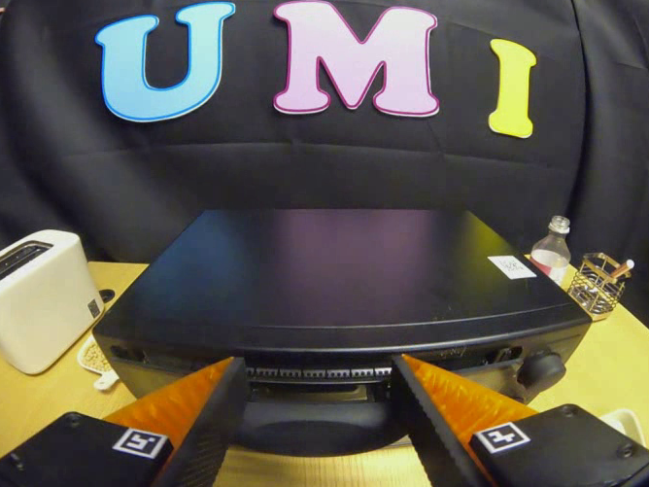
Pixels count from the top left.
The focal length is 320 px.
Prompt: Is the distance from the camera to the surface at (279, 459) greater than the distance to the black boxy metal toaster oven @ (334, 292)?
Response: Yes

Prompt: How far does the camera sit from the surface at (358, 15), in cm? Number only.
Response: 49.8

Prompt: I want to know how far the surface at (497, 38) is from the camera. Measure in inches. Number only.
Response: 21.1

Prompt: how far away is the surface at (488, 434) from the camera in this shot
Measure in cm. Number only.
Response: 6.5

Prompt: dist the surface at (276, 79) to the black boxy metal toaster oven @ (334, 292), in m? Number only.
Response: 0.552

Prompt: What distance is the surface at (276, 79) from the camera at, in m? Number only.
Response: 0.550

